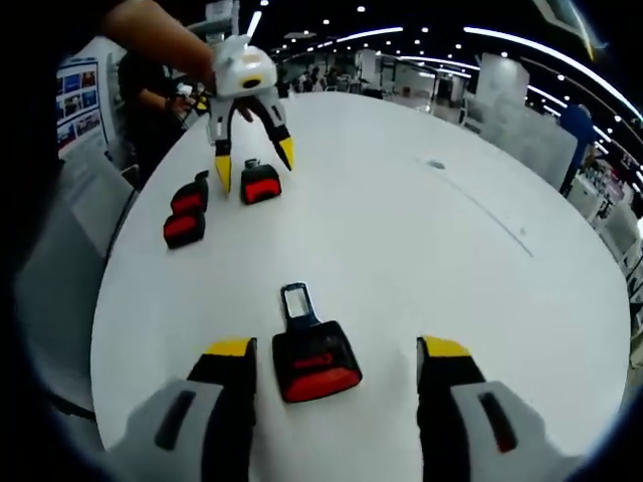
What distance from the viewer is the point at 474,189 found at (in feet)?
1.02

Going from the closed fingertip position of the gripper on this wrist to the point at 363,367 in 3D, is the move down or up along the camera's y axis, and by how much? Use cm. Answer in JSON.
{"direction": "down", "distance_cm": 2.2}

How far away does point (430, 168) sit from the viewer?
1.159 ft

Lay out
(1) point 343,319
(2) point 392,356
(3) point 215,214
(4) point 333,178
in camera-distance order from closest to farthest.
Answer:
(2) point 392,356
(1) point 343,319
(3) point 215,214
(4) point 333,178

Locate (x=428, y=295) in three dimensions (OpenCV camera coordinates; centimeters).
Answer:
(8.7, 4.3, 16.9)

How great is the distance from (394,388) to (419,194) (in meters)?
0.25

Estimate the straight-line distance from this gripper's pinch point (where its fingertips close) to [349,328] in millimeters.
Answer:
28

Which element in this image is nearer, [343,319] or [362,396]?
[362,396]

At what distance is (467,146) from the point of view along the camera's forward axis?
52.4 cm

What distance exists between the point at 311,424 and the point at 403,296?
0.12m

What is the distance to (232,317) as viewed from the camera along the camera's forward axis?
0.15m

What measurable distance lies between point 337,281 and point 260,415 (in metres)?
0.12

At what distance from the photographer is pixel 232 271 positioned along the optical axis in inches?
7.33

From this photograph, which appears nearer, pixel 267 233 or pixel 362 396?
pixel 362 396

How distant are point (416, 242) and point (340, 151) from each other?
0.867 ft

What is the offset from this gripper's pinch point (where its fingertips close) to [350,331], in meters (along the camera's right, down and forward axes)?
(0.012, 0.001, 0.024)

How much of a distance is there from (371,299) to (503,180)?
1.582 feet

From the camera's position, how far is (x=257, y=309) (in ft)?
0.53

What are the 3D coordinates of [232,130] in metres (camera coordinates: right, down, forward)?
(-0.328, -0.398, 0.587)

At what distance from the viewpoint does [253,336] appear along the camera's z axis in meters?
0.14

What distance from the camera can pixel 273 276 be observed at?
184mm

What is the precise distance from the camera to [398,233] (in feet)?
0.73

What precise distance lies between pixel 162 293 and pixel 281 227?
15.2 cm

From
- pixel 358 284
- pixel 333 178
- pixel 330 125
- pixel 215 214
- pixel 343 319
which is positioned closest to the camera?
pixel 343 319

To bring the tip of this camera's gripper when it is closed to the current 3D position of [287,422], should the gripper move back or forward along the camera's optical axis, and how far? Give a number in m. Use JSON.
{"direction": "back", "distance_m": 0.024}

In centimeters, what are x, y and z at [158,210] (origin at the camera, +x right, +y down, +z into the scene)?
(-28.6, -6.2, 26.7)

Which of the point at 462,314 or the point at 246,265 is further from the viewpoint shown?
the point at 246,265
